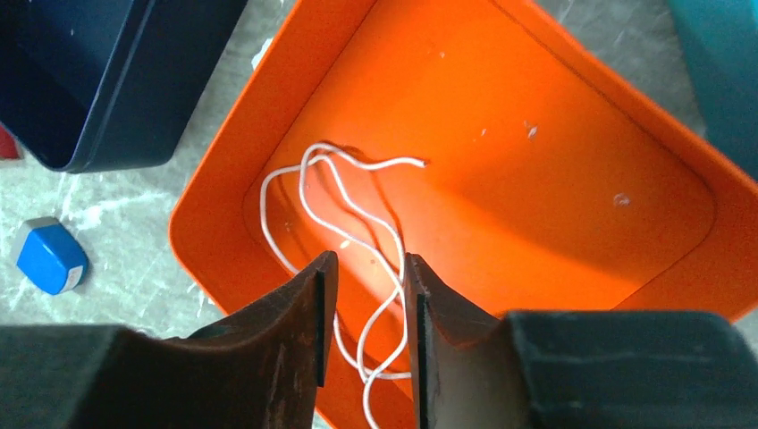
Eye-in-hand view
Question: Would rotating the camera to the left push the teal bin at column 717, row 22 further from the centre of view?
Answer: yes

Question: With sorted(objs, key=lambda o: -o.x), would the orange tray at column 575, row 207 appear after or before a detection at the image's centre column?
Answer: before

